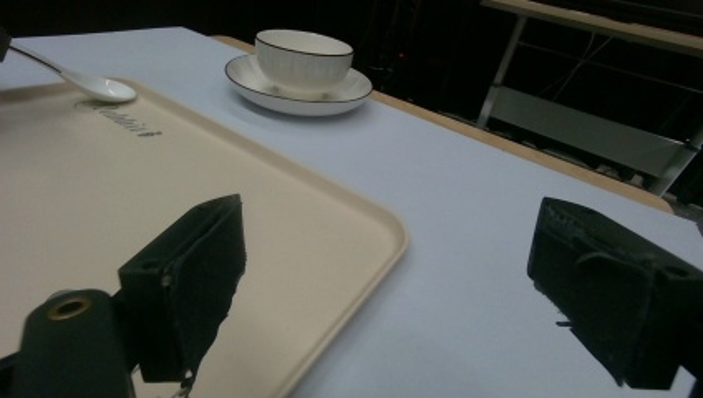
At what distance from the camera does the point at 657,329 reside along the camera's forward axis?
0.063m

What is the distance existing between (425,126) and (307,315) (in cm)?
32.0

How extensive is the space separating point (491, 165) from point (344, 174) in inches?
6.96

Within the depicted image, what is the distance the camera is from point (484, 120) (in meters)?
1.704

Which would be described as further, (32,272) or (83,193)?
(83,193)

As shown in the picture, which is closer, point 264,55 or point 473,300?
point 473,300

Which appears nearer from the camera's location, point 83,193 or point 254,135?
point 83,193

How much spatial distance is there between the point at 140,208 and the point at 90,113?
0.528 ft

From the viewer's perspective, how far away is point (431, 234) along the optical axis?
0.928 ft

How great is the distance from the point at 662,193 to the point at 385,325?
175.4 centimetres

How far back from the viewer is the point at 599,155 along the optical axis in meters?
1.568

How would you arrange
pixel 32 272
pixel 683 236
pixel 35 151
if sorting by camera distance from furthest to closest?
pixel 683 236, pixel 35 151, pixel 32 272

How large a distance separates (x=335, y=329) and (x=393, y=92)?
78.85 inches

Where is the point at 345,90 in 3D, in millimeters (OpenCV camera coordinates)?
(-6, -134, 446)

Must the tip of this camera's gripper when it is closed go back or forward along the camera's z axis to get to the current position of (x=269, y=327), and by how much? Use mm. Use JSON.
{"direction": "forward", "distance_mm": 81}

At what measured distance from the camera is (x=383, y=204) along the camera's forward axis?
0.305 metres

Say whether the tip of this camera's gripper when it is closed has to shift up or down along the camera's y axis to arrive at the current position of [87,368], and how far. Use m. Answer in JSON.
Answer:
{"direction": "down", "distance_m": 0.016}

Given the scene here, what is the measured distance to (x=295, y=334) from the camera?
0.632 ft

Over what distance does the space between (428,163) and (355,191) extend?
4.88 inches

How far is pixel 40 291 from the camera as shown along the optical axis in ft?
0.615

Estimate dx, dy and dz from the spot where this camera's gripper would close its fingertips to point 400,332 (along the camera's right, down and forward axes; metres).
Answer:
(0.019, 0.070, 0.093)

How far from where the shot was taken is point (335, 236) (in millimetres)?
261

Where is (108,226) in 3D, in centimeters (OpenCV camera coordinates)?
(-15.6, 1.8, 23.1)

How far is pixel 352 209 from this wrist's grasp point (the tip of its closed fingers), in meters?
0.173

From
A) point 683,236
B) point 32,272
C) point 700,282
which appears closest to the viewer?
point 700,282

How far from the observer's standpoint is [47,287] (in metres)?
0.189

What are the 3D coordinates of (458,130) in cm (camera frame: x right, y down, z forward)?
(15.6, -9.9, 52.3)
